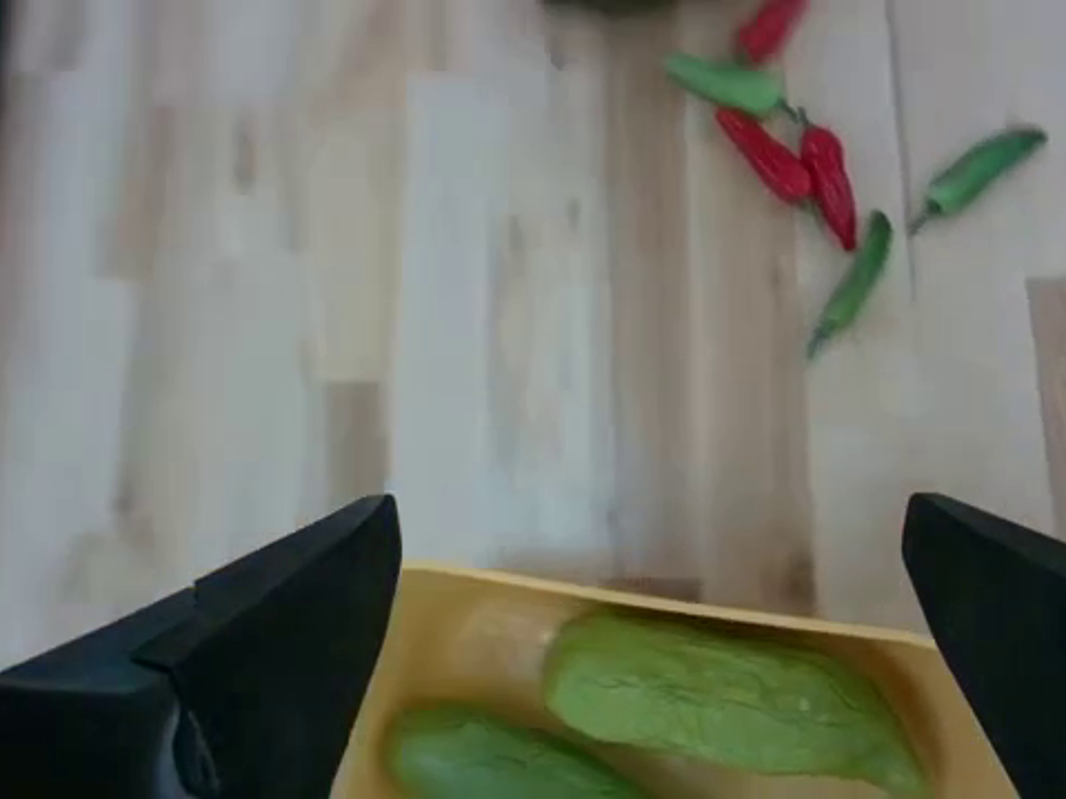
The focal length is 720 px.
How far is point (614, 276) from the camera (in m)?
0.31
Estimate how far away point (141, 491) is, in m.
0.33
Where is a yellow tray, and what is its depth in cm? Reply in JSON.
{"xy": [474, 624], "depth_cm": 28.6}
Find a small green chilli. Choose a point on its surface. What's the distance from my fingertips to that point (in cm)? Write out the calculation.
Where the fingertips would meet: at (653, 532), depth ≈ 11.0 cm
Small green chilli: at (736, 87), depth ≈ 30.4 cm
Ahead = object depth - fingertip depth = 30.4 - 11.0 = 19.4 cm
Right of the fingertips ≈ 5.3 cm
Down from the fingertips ≈ -15.5 cm
Straight-line distance = √(ahead² + right² + down²) = √(19.4² + 5.3² + (-15.5)²) = 25.4 cm
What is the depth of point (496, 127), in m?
0.33
